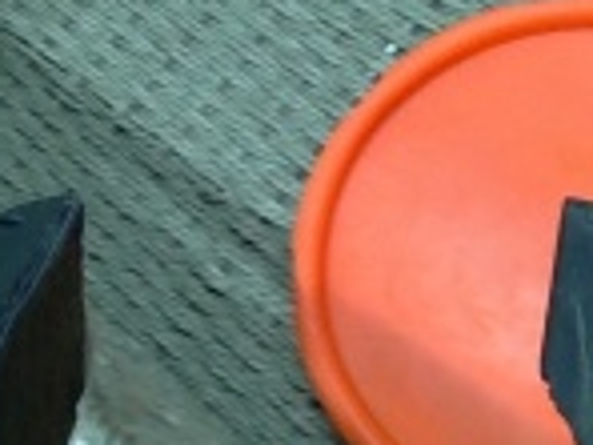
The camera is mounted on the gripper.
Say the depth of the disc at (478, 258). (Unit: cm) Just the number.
24.0
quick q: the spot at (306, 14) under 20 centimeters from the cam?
no
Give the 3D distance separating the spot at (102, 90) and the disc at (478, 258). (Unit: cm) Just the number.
15.9
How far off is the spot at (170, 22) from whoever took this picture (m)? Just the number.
0.324
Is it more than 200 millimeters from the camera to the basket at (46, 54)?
yes
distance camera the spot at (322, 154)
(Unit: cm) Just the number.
28.4
